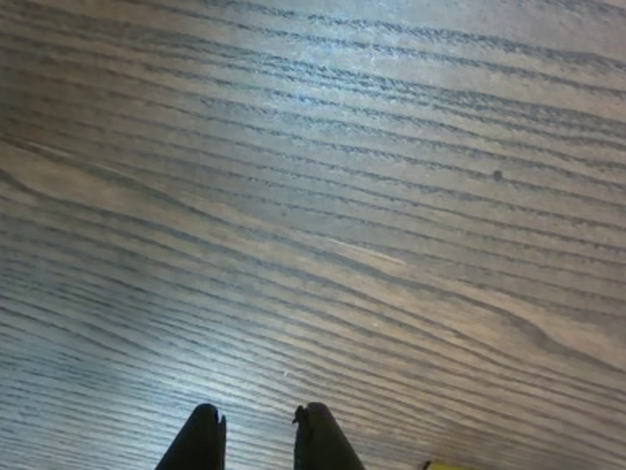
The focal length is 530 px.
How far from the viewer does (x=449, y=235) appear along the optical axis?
0.629ft

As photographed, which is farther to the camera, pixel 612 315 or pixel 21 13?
pixel 612 315

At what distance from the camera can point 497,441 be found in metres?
0.228

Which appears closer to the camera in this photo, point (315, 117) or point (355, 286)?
point (315, 117)

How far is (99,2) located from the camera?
145 mm

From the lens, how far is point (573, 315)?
0.703 feet

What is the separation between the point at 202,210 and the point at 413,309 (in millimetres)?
86

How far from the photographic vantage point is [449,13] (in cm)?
16.7

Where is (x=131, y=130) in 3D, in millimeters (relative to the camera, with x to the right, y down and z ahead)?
(-56, -32, 157)

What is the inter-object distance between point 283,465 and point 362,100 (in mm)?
145

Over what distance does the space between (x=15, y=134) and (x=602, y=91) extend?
19.0cm

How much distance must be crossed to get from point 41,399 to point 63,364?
0.057ft

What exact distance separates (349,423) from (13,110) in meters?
0.165

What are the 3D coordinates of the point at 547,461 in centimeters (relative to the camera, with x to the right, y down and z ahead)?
(10.2, 9.9, 23.8)

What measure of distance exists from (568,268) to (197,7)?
6.34 inches

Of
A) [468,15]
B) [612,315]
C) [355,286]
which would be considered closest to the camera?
[468,15]

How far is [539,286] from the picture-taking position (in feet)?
0.678

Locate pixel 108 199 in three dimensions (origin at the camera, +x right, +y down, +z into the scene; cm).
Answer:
(-6.6, -1.1, 16.2)

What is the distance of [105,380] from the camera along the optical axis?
0.597 feet

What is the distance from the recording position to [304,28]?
0.522ft

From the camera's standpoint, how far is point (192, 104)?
0.521ft

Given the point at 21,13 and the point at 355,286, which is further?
the point at 355,286

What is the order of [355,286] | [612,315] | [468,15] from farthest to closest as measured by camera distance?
[612,315] > [355,286] > [468,15]
